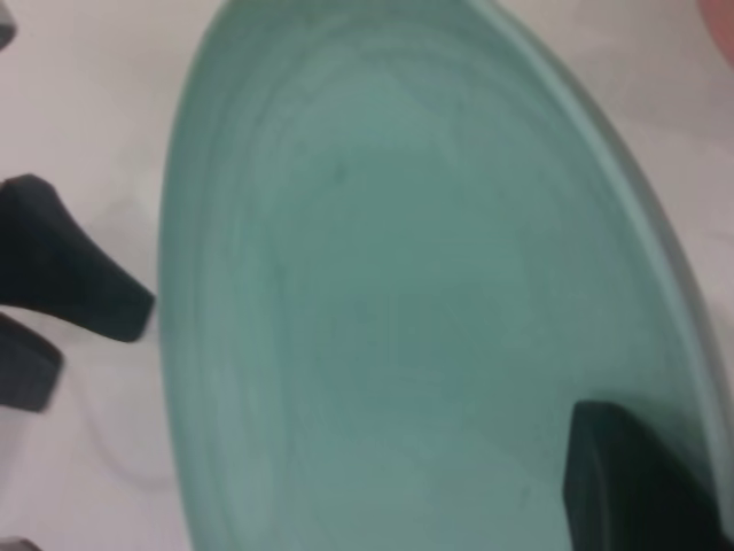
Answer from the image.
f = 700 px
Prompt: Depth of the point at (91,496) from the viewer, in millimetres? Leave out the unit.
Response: 427

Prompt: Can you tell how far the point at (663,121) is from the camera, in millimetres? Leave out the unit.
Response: 312

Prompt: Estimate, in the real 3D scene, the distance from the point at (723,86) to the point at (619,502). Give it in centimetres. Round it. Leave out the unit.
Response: 27

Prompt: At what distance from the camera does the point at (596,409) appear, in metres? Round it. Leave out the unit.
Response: 0.12

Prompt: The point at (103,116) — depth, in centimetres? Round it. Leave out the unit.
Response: 52

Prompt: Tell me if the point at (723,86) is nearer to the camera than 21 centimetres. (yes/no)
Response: No.

